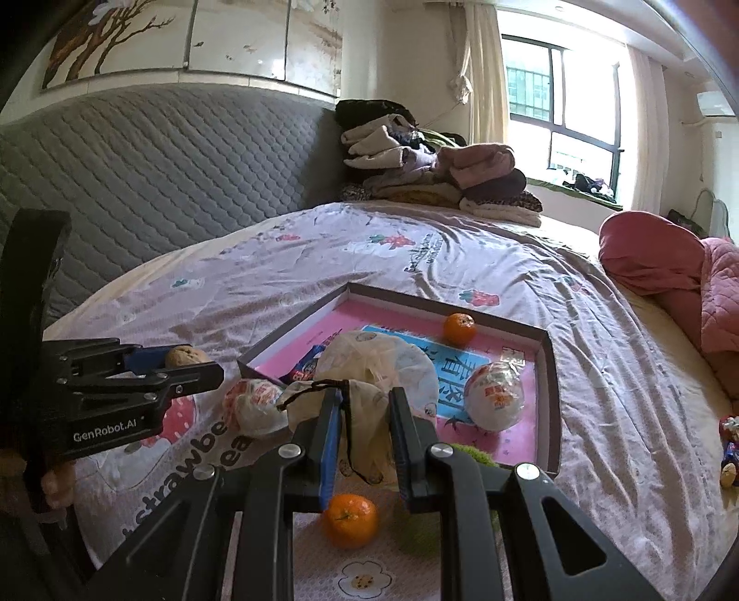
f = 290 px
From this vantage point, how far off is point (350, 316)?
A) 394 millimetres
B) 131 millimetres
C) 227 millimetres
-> A
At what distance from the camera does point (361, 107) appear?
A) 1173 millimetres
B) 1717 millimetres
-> A
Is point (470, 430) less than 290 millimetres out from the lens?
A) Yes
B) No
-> A
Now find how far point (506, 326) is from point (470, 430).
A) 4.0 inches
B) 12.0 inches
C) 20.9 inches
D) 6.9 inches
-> D
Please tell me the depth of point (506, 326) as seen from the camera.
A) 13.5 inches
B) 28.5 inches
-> A
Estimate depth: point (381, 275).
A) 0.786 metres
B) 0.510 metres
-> B
